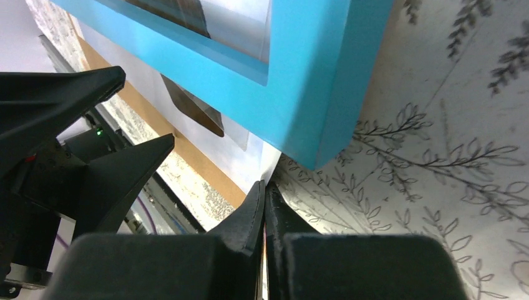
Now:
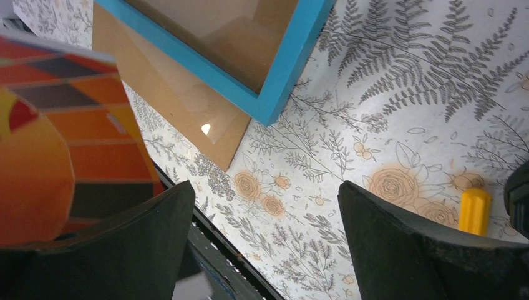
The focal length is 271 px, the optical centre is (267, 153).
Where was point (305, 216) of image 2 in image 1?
out of view
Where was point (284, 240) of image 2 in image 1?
out of view
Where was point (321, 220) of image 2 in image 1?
out of view
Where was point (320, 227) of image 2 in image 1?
out of view
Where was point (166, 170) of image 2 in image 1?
[184, 202]
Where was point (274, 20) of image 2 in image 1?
out of view
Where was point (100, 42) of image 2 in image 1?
[84, 47]
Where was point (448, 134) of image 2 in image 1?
out of view
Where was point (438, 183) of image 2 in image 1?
out of view
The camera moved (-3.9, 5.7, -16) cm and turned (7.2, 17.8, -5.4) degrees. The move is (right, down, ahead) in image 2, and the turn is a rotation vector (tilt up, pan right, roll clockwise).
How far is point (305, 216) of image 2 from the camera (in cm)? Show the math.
Match in image 1: out of view, so can't triangulate
Depth ≈ 31.0 cm
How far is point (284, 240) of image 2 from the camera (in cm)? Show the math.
Match in image 1: out of view, so can't triangulate
Depth ≈ 34.1 cm
